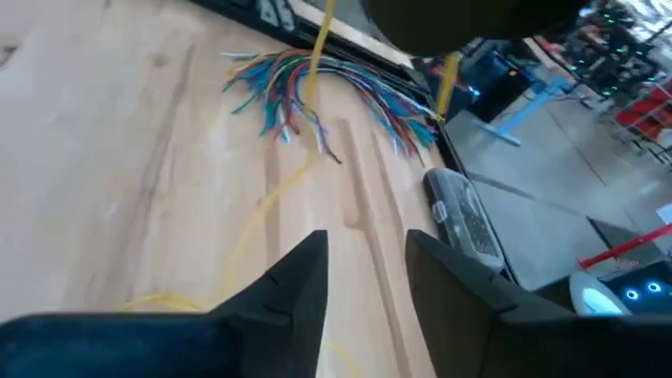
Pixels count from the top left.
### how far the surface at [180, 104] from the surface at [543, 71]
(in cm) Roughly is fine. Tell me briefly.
The straight-line distance between the surface at [180, 104] and the surface at [543, 71] is 311cm.

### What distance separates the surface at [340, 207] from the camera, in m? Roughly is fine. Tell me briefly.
Measured from the camera, the surface at [340, 207] is 0.37m away.

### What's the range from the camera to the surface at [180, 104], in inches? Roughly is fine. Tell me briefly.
The surface at [180, 104] appears at a camera distance of 13in.

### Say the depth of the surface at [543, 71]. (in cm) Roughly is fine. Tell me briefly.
From the lens, the surface at [543, 71] is about 271cm away.

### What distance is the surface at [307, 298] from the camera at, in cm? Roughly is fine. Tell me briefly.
The surface at [307, 298] lies at roughly 7cm from the camera.

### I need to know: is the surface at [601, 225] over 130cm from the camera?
Yes

